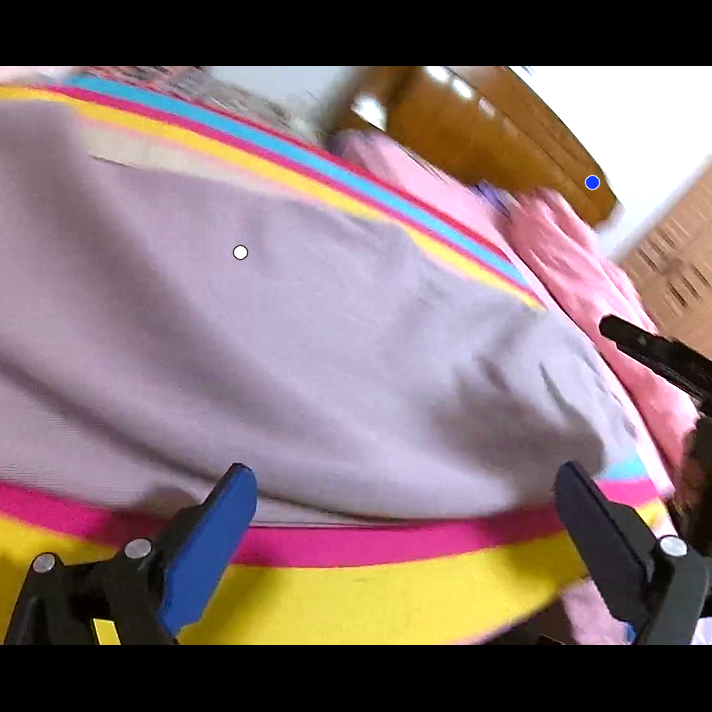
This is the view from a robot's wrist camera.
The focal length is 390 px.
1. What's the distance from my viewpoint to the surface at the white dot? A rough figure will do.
9 in
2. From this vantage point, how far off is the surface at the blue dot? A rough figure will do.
72 in
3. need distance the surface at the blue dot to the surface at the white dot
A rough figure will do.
93 in
